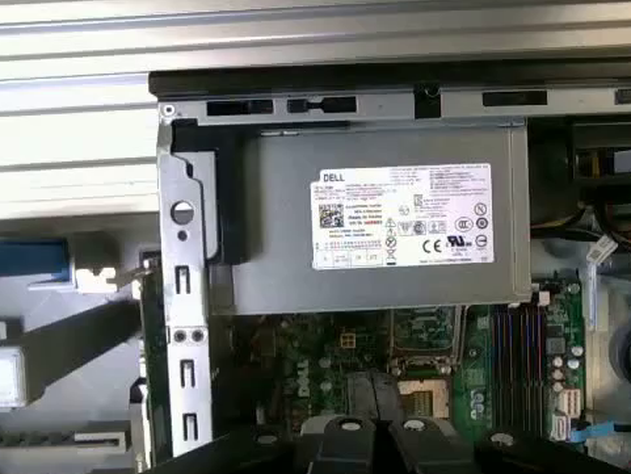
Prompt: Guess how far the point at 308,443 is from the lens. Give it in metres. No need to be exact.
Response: 0.11 metres

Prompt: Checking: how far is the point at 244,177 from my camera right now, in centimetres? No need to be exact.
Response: 22 centimetres

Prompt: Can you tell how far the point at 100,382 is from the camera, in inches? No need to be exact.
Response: 15 inches

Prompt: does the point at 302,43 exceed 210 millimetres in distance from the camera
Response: yes

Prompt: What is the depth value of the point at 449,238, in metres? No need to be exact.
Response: 0.22 metres

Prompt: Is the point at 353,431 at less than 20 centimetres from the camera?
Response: yes

